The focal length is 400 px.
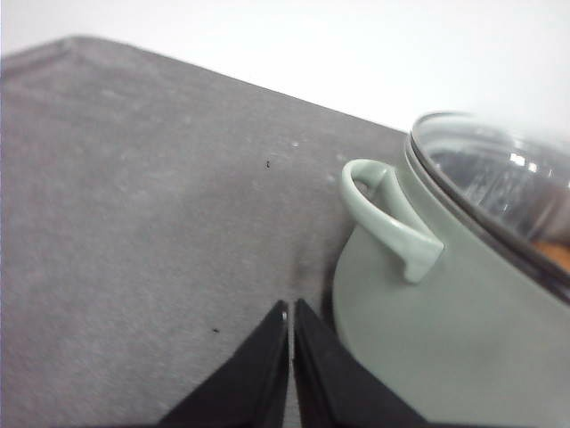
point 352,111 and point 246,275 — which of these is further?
point 352,111

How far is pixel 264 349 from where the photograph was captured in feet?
0.309

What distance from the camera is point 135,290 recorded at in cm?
27.0

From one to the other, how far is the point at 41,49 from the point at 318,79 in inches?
16.54

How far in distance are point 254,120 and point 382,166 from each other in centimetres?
37.7

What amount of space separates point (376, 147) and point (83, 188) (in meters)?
0.437

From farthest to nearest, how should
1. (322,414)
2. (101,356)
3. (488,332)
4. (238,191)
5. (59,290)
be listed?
(238,191) → (59,290) → (101,356) → (488,332) → (322,414)

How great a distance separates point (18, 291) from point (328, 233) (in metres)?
0.251

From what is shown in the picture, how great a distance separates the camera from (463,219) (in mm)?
173

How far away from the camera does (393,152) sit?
645 mm

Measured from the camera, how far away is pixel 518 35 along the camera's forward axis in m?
0.661

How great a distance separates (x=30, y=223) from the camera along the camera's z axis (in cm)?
29.0

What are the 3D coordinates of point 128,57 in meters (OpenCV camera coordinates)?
(-0.267, -0.248, 0.647)

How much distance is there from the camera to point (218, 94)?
62.9cm

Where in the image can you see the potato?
[557,254]

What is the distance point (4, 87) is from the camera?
1.445ft

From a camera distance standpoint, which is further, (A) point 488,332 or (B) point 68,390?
(B) point 68,390

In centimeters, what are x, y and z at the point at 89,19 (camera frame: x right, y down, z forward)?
(-34.2, -32.1, 67.2)
